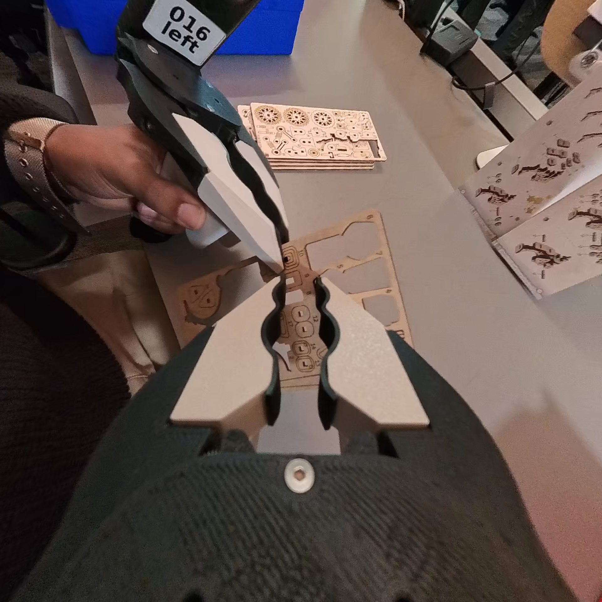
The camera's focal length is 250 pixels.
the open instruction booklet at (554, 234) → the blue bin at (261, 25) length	17.8 inches.
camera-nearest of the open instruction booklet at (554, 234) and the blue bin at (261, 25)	The open instruction booklet.
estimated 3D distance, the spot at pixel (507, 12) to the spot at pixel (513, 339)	107.1 inches.
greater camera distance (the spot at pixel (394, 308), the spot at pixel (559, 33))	The spot at pixel (559, 33).
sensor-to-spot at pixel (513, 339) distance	11.3 inches.
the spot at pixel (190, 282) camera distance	6.9 inches.
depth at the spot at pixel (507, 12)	67.5 inches.
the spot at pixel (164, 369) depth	3.0 inches.
